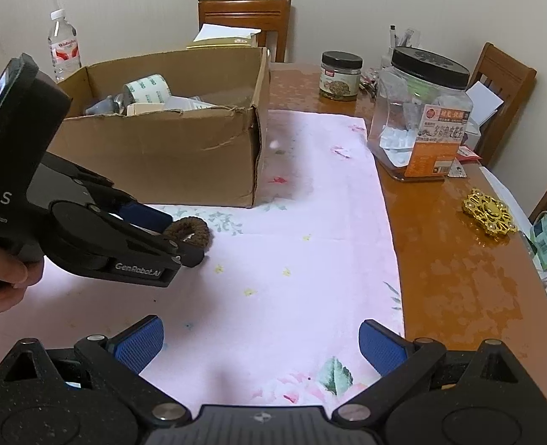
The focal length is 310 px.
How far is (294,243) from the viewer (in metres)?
0.271

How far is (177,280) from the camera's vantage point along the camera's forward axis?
0.239 m

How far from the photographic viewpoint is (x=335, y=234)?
281 mm

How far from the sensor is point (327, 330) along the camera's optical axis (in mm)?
212

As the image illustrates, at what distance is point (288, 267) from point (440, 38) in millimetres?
1410

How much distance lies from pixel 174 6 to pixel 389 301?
143.4 centimetres

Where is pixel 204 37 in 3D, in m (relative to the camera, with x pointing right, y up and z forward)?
(-0.139, 0.390, 0.566)

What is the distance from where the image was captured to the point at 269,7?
1.067 meters

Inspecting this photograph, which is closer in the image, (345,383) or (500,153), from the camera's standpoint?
(345,383)

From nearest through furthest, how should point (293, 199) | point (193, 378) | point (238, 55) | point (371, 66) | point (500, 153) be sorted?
point (193, 378) → point (293, 199) → point (238, 55) → point (500, 153) → point (371, 66)

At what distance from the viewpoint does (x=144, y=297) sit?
8.89 inches

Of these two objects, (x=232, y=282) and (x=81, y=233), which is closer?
(x=81, y=233)

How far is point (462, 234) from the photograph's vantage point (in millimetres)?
291

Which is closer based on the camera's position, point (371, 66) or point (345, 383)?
point (345, 383)

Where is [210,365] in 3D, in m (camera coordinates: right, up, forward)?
(-0.042, -0.095, 0.190)

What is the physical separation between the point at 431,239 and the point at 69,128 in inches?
14.12

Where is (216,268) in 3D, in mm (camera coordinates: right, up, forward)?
(-46, -37, 249)

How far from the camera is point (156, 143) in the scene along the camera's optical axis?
248 millimetres

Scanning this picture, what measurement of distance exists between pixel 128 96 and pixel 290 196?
29.0 cm

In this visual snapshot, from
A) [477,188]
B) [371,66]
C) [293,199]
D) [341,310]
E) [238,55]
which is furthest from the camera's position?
[371,66]

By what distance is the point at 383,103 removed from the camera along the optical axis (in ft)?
1.122

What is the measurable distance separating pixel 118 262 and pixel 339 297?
0.161 meters

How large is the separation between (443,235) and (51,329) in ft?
1.226
